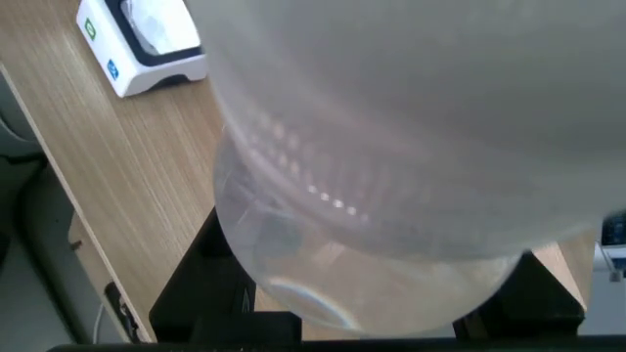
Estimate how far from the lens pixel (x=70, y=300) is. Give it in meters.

0.794m.

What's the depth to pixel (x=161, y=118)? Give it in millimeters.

378mm.

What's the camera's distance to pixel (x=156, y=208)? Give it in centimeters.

35.2cm.

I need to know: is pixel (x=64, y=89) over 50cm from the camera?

No.

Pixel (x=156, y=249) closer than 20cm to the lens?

No.

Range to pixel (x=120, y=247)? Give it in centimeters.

32.2cm.

